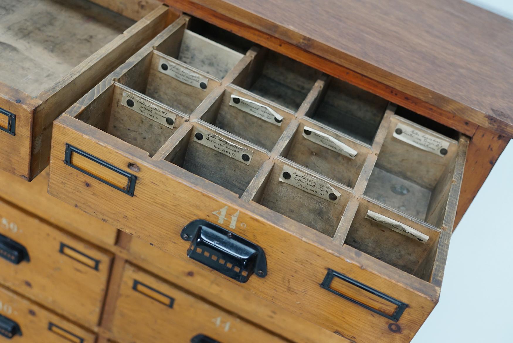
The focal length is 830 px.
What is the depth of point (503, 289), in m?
1.166
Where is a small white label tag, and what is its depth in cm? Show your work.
Pixel: (309, 184)
Edges: (281, 171), (339, 198)
Apparent span = √((339 - 281)² + (198 - 171)²) = 64 px
Actual span ≈ 6.3 cm
Distance from the camera = focal length × actual span / apparent span = 830 × 6.3 / 64 = 81.7 cm
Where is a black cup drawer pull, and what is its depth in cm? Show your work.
Pixel: (224, 251)
Edges: (182, 229), (266, 273)
Apparent span = √((266 - 182)² + (273 - 229)²) = 95 px
Actual span ≈ 8.7 cm
Distance from the camera = focal length × actual span / apparent span = 830 × 8.7 / 95 = 76.0 cm
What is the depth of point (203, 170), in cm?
86.7
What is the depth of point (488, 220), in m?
1.173
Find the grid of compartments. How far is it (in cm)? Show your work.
Pixel: (289, 139)
Edges: (119, 72), (446, 207)
Apparent span = √((446 - 119)² + (207 - 72)²) = 354 px
Actual span ≈ 37.7 cm
Distance from the camera = focal length × actual span / apparent span = 830 × 37.7 / 354 = 88.4 cm
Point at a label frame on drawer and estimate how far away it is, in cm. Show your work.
Pixel: (365, 288)
Edges: (324, 277), (402, 312)
Apparent span = √((402 - 324)² + (312 - 277)²) = 85 px
Actual span ≈ 7.6 cm
Distance from the camera = focal length × actual span / apparent span = 830 × 7.6 / 85 = 74.2 cm
